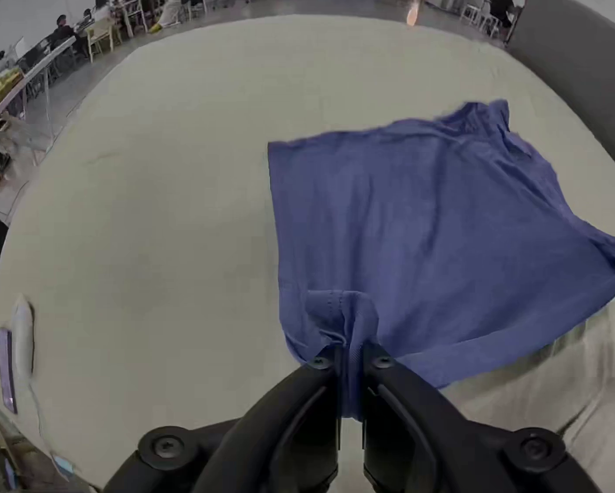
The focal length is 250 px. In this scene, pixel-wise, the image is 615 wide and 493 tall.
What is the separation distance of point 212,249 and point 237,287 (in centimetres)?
5.8

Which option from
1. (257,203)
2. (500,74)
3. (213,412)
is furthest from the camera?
(500,74)

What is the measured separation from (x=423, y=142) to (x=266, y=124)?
0.882 feet

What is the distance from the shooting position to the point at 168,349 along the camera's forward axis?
25.4cm

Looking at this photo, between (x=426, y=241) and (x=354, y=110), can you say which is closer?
(x=426, y=241)

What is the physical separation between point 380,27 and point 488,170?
2.794ft

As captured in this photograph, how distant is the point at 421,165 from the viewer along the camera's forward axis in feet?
1.09

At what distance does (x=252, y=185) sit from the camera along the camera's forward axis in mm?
338

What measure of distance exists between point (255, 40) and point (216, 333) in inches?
33.05

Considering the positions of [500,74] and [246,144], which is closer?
[246,144]

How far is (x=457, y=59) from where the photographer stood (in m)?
0.59

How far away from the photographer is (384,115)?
0.41m

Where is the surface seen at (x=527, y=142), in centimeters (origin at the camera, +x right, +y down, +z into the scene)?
(46.4, -22.7, 35.9)

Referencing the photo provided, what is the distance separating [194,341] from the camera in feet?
0.84

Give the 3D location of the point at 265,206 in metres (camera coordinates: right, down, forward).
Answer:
(-0.055, -0.052, 0.322)

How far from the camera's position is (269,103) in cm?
42.8

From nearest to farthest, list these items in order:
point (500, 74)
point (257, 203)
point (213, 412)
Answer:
point (213, 412) < point (257, 203) < point (500, 74)

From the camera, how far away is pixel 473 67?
567mm

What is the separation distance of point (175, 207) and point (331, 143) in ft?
0.83

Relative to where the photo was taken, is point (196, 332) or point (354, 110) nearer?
point (196, 332)

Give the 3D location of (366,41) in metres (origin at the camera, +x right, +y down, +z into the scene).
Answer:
(0.163, -0.662, 0.610)

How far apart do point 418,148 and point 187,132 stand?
1.336 ft

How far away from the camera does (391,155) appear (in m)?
0.35
